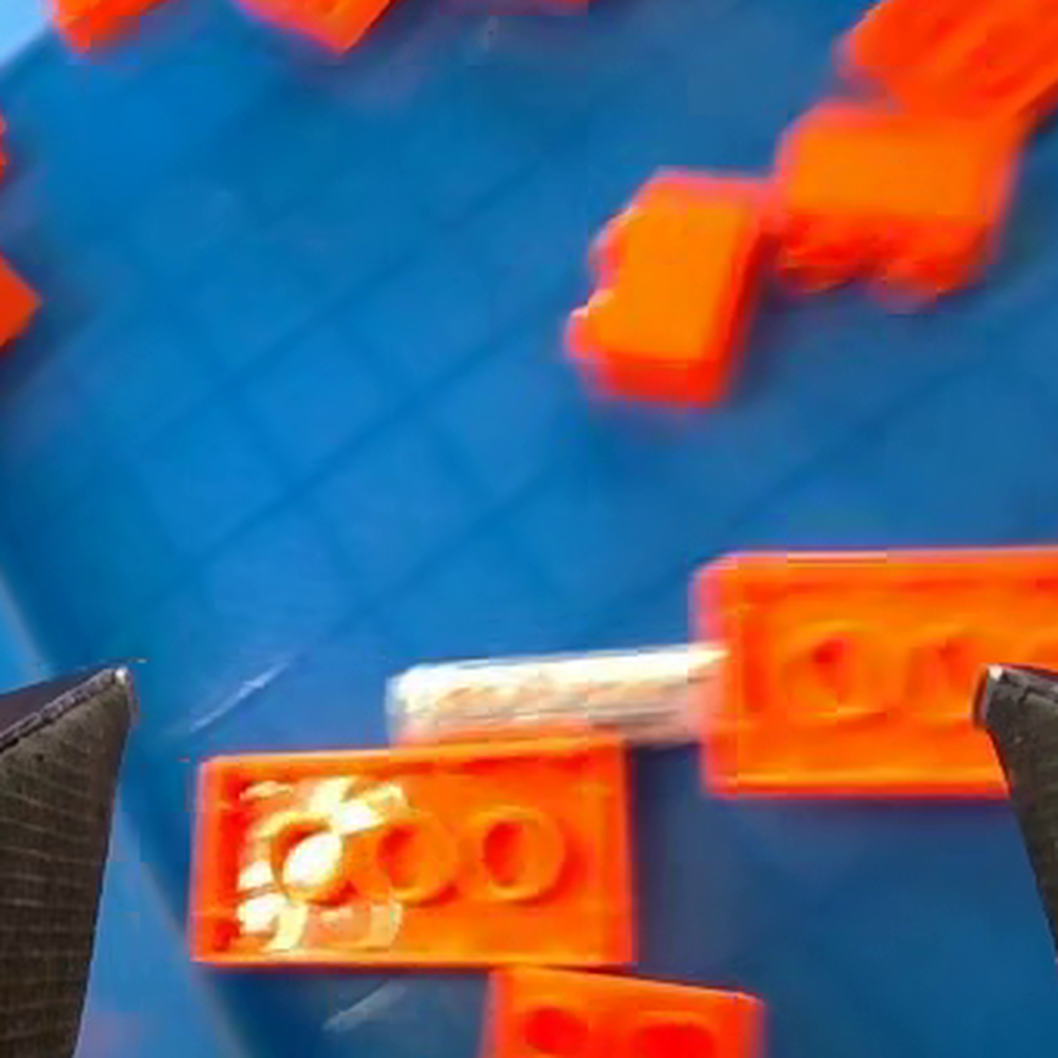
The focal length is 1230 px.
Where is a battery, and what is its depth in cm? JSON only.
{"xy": [546, 695], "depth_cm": 17.1}
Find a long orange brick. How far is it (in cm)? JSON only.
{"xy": [415, 857], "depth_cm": 17.1}
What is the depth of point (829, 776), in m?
0.153
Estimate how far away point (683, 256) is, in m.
0.186
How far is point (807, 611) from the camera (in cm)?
16.2
